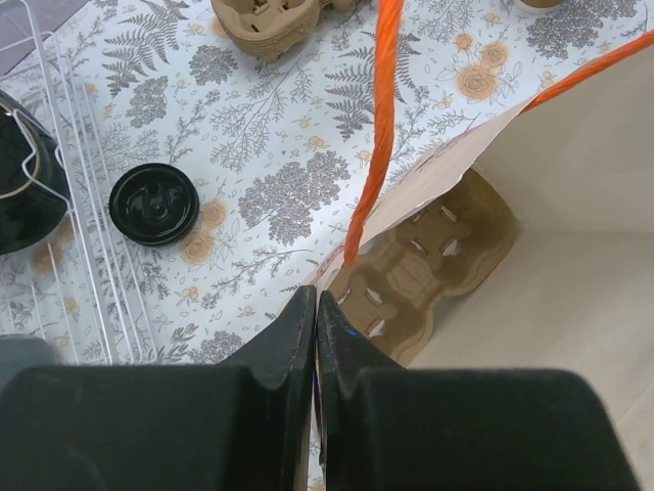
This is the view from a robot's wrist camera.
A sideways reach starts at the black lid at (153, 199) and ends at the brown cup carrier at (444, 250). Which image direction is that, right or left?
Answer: right
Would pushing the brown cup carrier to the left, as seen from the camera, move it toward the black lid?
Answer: yes
